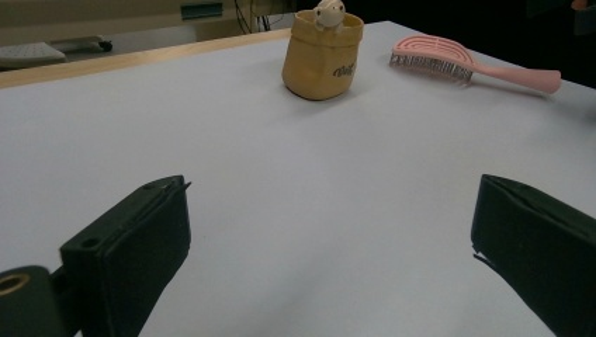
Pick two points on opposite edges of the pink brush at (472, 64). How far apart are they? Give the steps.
Physical size ≈ 22.5 cm
Opposite edges: (395, 46), (560, 85)
Apparent size = √((560 − 395)² + (85 − 46)²) = 170 px
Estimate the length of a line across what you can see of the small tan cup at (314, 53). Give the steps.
Physical size ≈ 7.4 cm
Opposite edges: (288, 48), (356, 62)
Apparent size = √((356 − 288)² + (62 − 48)²) = 69 px
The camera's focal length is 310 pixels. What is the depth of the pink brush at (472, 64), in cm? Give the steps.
Depth = focal length × physical size ÷ apparent size = 310 × 22.5 ÷ 170 = 41.0 cm
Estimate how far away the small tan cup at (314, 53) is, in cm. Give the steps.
Depth = focal length × physical size ÷ apparent size = 310 × 7.4 ÷ 69 = 33.2 cm
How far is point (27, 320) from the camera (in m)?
0.046
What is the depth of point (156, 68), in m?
0.362
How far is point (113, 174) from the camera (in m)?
0.220
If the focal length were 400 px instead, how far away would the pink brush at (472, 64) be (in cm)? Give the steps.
Depth = focal length × physical size ÷ apparent size = 400 × 22.5 ÷ 170 = 52.9 cm
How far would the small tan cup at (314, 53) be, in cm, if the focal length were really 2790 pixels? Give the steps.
Depth = focal length × physical size ÷ apparent size = 2790 × 7.4 ÷ 69 = 299.2 cm
